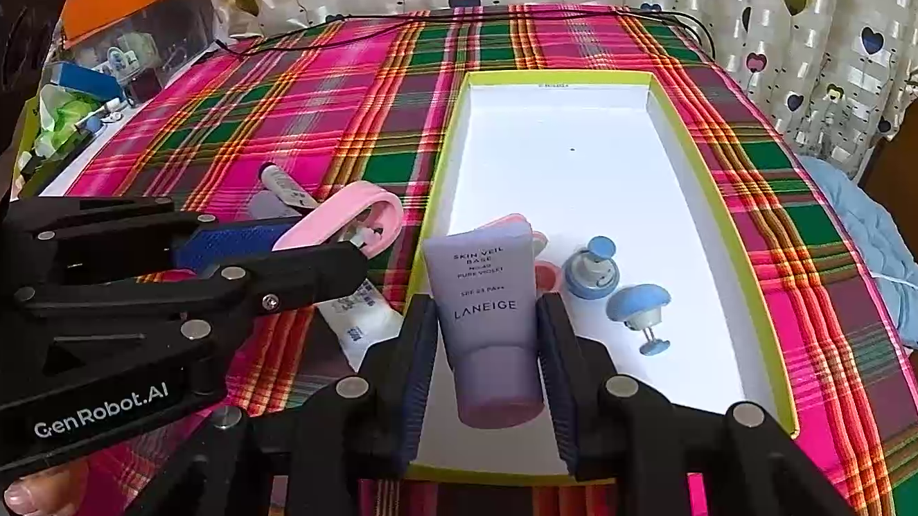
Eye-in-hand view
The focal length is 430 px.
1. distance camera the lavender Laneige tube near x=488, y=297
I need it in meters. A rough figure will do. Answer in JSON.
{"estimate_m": 0.12}
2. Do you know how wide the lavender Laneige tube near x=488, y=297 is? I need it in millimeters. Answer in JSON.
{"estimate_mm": 27}
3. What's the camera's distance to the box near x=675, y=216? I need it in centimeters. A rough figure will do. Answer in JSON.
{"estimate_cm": 24}
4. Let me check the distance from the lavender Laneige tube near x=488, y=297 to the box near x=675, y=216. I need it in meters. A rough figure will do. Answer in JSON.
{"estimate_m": 0.17}
